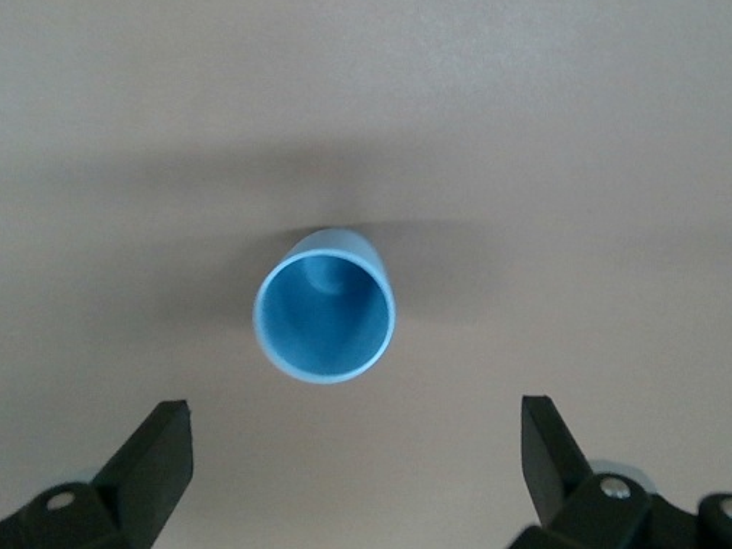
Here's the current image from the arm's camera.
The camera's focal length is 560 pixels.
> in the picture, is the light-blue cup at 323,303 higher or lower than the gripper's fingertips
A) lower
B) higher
B)
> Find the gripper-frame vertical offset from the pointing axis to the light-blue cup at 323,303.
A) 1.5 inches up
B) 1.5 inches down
B)
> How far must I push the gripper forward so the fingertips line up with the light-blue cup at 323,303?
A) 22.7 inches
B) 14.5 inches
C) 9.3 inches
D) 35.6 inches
C)
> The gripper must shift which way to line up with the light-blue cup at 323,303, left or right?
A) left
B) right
A)
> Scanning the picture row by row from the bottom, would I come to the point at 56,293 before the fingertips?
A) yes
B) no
B)
